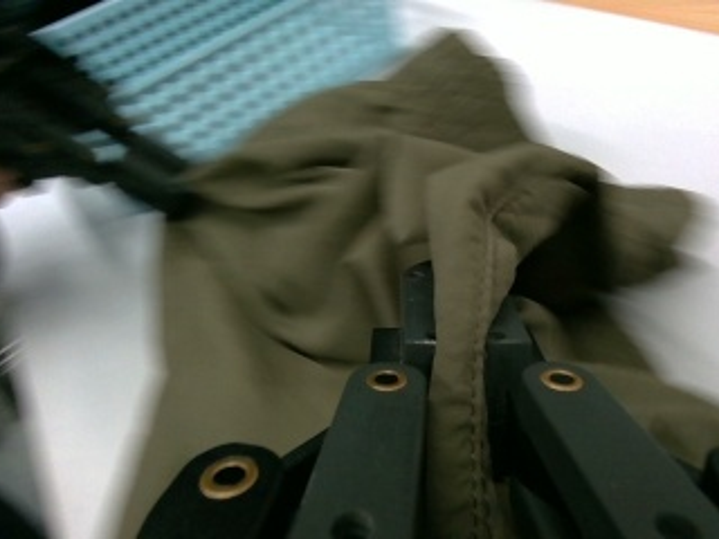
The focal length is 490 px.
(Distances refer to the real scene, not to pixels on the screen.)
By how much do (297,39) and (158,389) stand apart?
28.8cm

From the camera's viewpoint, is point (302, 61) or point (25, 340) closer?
point (25, 340)

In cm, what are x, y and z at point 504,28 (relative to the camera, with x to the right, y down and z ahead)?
(12.5, -20.9, 41.0)

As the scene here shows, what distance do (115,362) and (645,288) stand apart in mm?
278

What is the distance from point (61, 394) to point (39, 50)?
179 mm

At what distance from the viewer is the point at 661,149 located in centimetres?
27.0

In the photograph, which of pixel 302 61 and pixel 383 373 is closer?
pixel 383 373

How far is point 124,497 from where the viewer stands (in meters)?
0.223

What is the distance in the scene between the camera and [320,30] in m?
0.401

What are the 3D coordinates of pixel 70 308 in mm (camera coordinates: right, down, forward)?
(-180, 25, 323)

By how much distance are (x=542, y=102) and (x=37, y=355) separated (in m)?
0.358

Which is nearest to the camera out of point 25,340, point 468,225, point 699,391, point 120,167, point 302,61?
point 468,225

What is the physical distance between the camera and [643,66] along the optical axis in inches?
12.77

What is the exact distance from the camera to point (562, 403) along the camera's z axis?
6.3 centimetres

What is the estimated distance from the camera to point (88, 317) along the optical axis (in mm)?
313

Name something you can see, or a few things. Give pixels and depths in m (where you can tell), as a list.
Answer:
- cloth [378,259]
- basket [232,68]: 0.377 m

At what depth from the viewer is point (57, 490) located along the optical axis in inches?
9.39

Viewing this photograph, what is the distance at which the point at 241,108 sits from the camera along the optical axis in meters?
0.397
